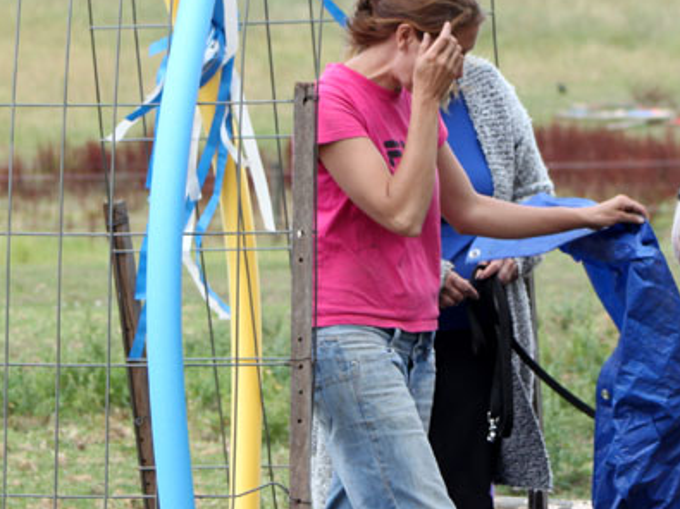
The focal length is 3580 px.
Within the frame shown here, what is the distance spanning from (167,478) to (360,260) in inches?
27.0

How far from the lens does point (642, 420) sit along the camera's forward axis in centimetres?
938

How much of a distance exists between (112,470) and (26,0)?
5175 cm

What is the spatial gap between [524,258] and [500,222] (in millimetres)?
1045

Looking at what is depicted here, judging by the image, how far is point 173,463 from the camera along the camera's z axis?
8.43 metres

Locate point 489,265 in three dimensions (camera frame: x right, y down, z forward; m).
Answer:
(0.41, 0.03, 9.90)

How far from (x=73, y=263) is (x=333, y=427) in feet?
71.9

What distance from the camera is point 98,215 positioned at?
32794 millimetres

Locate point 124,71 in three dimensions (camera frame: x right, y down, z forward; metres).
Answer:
(-1.78, -1.52, 29.77)

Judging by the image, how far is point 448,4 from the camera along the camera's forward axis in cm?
820

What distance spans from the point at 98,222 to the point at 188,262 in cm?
2317

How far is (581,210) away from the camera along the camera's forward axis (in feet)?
30.1

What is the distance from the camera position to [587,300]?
76.2ft

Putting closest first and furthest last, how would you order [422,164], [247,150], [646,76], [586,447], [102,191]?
[422,164]
[247,150]
[586,447]
[102,191]
[646,76]

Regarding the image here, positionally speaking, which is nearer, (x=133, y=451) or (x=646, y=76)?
(x=133, y=451)

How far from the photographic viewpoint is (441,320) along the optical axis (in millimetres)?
9956

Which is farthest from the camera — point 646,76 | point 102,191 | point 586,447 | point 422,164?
point 646,76

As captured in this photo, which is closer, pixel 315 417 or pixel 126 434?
pixel 315 417

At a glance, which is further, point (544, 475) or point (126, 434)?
point (126, 434)

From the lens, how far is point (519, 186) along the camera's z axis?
10451mm

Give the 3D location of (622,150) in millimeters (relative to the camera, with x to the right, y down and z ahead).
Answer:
(2942, -1086, 37273)

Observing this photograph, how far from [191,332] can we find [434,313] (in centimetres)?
1232

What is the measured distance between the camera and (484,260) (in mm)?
9922
